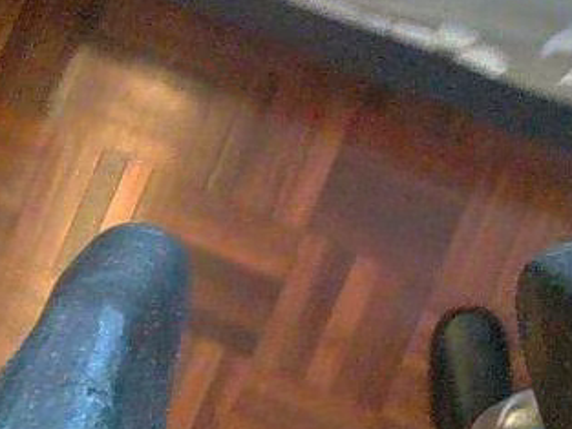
Need the farther of the point at (560, 48) and the point at (399, 179) from the camera.
[1] the point at (399, 179) [2] the point at (560, 48)
Answer:
[1] the point at (399, 179)
The point at (139, 59) — depth?
[1] 178 mm [2] 352 mm [3] 697 mm
Answer:
[3] 697 mm
Compute the depth of the point at (282, 404) in camera coordinates.
[1] 675 mm [2] 419 mm
Answer:
[1] 675 mm
Report the depth value at the point at (79, 185).
[1] 1200 mm [2] 694 mm
Answer:
[2] 694 mm
I want to know how far the point at (481, 364) is from the camera.
[1] 1111 mm [2] 629 mm [3] 202 mm [4] 356 mm
Answer:
[2] 629 mm
